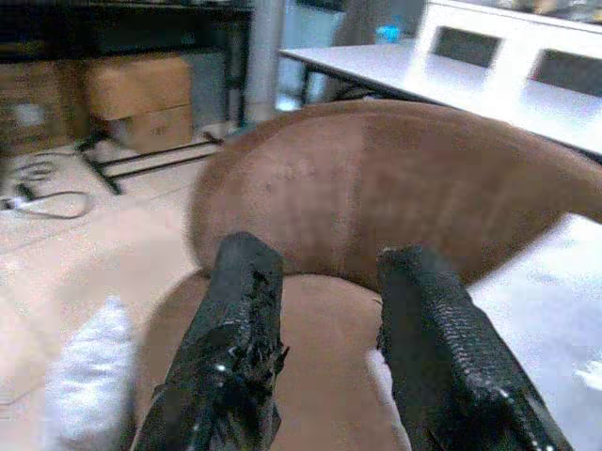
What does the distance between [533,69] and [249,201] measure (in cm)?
115.0

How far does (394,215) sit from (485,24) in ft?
3.237

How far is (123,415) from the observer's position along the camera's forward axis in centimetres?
59.6

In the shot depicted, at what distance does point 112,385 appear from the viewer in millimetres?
597

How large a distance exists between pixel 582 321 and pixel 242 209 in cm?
53.1

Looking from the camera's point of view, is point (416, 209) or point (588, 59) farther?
point (588, 59)

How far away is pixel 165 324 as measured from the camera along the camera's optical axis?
68.4 centimetres

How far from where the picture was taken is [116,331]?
2.220ft

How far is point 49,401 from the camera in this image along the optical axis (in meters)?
0.568

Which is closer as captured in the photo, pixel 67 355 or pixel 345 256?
pixel 67 355

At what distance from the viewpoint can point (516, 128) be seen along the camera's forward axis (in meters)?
0.736

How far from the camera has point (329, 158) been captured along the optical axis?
761 mm

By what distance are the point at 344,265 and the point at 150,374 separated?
43.1 cm

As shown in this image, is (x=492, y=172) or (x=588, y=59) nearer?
(x=492, y=172)

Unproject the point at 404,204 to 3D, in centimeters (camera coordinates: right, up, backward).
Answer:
(19.9, 3.7, -74.5)

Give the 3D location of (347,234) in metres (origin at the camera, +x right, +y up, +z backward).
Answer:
(0.093, -0.023, -0.797)

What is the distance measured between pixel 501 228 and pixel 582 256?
0.649 feet

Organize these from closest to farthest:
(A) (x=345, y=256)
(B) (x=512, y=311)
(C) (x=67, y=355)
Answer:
1. (B) (x=512, y=311)
2. (C) (x=67, y=355)
3. (A) (x=345, y=256)

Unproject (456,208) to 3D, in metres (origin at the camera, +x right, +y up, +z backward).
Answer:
(0.285, 0.028, -0.707)

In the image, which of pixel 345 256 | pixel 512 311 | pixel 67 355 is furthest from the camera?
pixel 345 256

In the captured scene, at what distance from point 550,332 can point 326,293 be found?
42.6 cm

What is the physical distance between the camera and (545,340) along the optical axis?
43.5 centimetres

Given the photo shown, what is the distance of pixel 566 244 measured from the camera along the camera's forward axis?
510 millimetres
